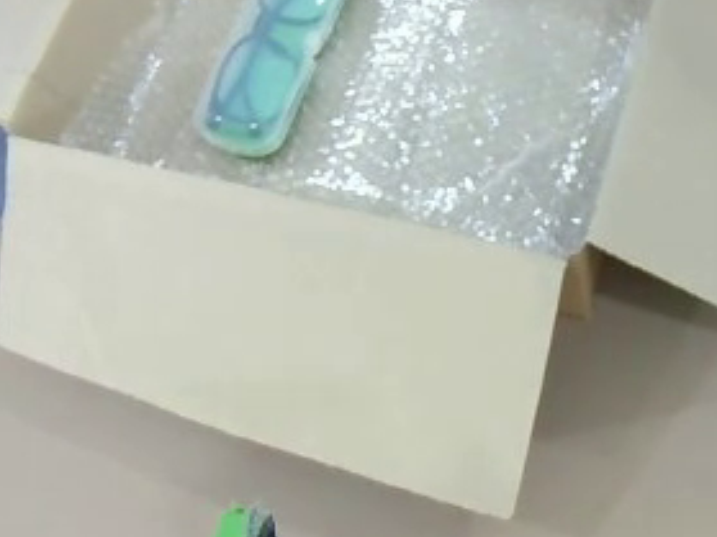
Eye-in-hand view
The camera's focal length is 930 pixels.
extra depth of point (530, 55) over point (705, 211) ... 0.140m
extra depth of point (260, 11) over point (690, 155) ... 0.184m
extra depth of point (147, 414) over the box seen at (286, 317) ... 0.097m
